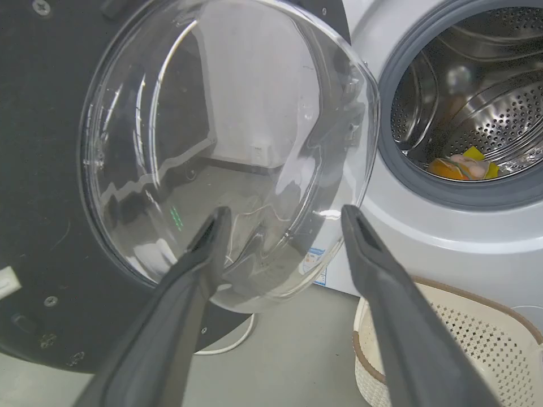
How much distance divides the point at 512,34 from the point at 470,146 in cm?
28.1

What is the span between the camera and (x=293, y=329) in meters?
0.65

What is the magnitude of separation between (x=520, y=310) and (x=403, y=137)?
0.52 metres

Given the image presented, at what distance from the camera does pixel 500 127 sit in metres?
0.66

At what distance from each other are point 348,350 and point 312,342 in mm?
80

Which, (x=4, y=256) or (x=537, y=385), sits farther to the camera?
(x=537, y=385)

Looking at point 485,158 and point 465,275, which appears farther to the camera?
point 485,158

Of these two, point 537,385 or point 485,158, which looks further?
point 485,158

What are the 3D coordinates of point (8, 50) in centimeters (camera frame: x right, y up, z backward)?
(-13.2, 7.7, -13.7)

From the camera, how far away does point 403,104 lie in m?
0.75

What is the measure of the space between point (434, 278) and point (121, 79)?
2.028 ft

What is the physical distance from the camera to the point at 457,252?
19.70 inches

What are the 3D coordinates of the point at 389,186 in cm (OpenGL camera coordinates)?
(22.5, 3.1, -51.3)

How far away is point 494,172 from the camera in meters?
0.59

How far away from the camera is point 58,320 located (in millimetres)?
199

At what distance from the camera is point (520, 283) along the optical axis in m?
0.47

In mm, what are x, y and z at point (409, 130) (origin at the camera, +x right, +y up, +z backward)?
(412, 218, -792)

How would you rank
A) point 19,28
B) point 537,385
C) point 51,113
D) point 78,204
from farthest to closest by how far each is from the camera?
point 537,385, point 78,204, point 51,113, point 19,28

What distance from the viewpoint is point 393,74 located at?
1.358 feet

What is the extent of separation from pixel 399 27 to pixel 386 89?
87 millimetres

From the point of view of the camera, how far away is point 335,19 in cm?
31.0

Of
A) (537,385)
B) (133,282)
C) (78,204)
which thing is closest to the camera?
(78,204)

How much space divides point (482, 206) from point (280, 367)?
504 mm
